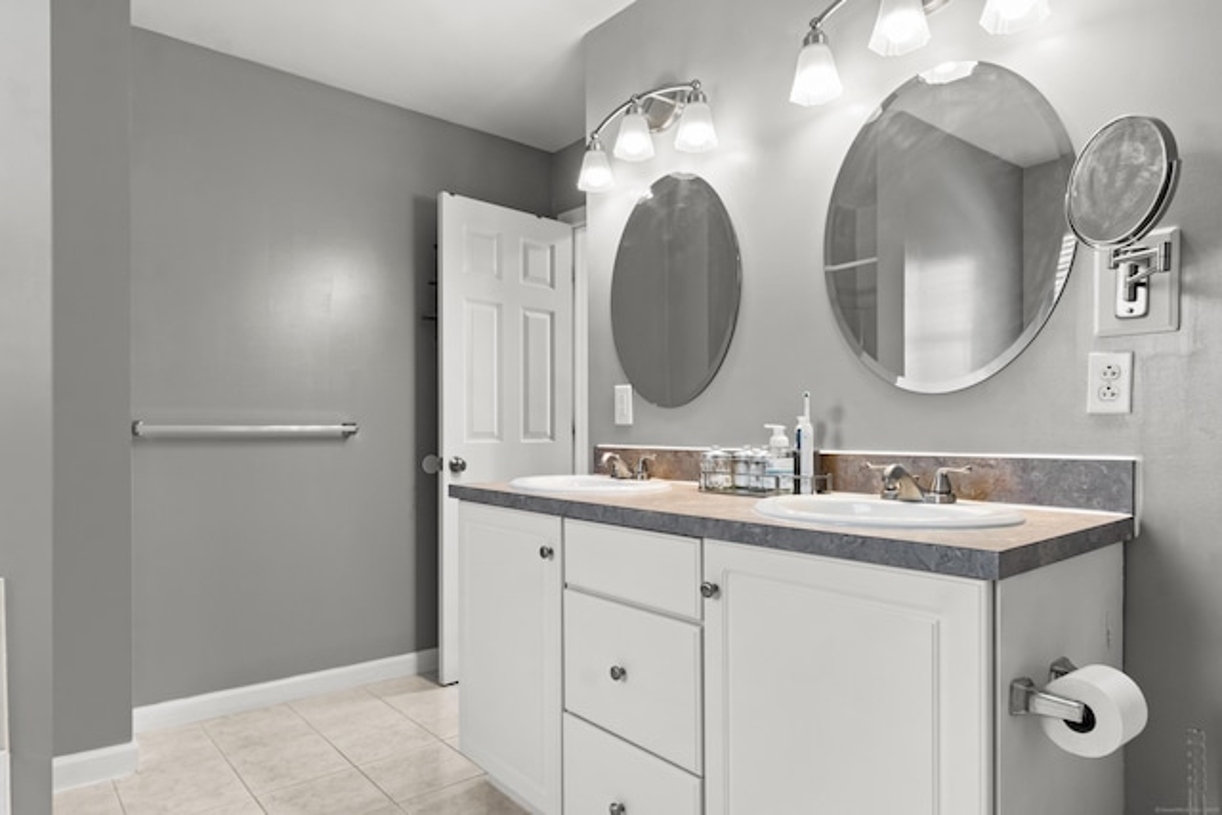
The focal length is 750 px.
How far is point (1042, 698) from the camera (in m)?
1.037
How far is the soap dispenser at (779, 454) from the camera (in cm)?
181.8
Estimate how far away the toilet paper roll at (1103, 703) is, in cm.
103.5
